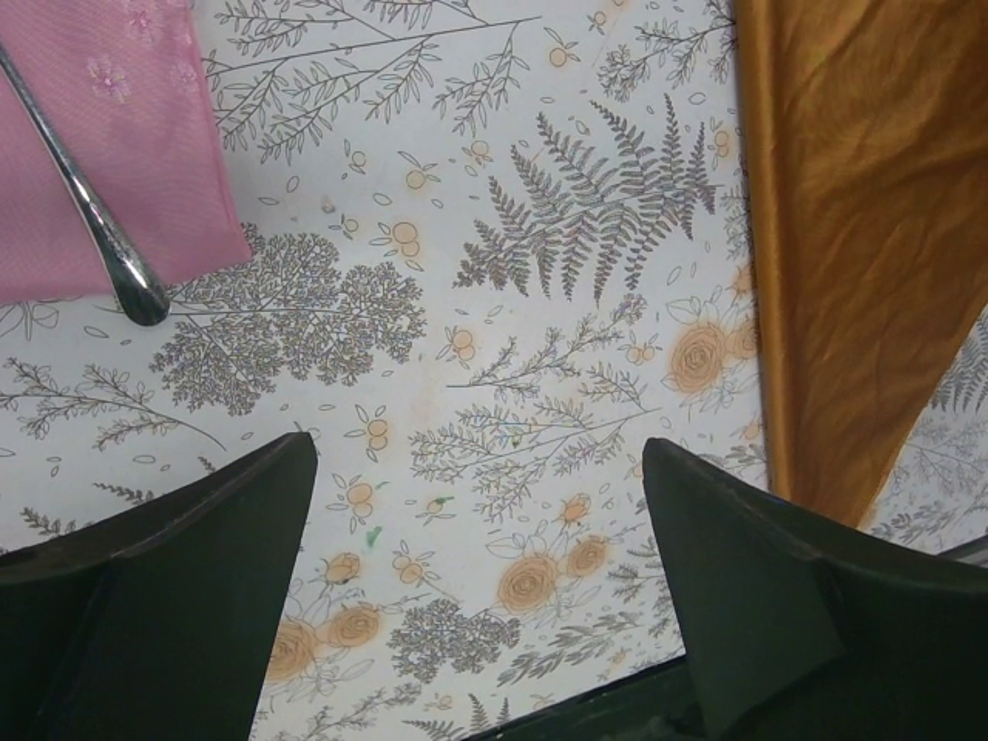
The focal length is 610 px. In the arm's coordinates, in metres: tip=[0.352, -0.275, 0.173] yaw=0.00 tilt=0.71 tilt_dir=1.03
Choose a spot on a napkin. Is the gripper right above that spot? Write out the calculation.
Napkin: at (111, 68)
Where the gripper would land: (349, 331)
Offset right in the picture ~ -0.081 m
Offset up in the picture ~ 0.104 m
Picture right, in the arm's axes = (cos(yaw), sin(yaw)) = (cos(0.00), sin(0.00)) = (1.000, 0.000)
Picture up, in the arm's axes = (-sin(yaw), cos(yaw)) = (0.000, 1.000)
Move = offset right * picture right + offset up * picture up = -0.081 * (1.000, 0.000) + 0.104 * (0.000, 1.000) = (-0.081, 0.104) m
New position = tip + move = (0.352, -0.275) + (-0.081, 0.104) = (0.271, -0.171) m
Distance to move = sqrt((-0.081)**2 + 0.104**2) = 0.132 m
Lined up (within 0.02 m)? 0.132 >= 0.02, so no
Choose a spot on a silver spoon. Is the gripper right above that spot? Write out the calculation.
Silver spoon: at (142, 294)
Where the gripper would land: (349, 331)
Offset right in the picture ~ -0.083 m
Offset up in the picture ~ 0.023 m
Picture right, in the arm's axes = (cos(yaw), sin(yaw)) = (cos(0.00), sin(0.00)) = (1.000, 0.000)
Picture up, in the arm's axes = (-sin(yaw), cos(yaw)) = (0.000, 1.000)
Move = offset right * picture right + offset up * picture up = -0.083 * (1.000, 0.000) + 0.023 * (0.000, 1.000) = (-0.083, 0.023) m
New position = tip + move = (0.352, -0.275) + (-0.083, 0.023) = (0.269, -0.252) m
Distance to move = sqrt((-0.083)**2 + 0.023**2) = 0.086 m
Lined up (within 0.02 m)? 0.086 >= 0.02, so no
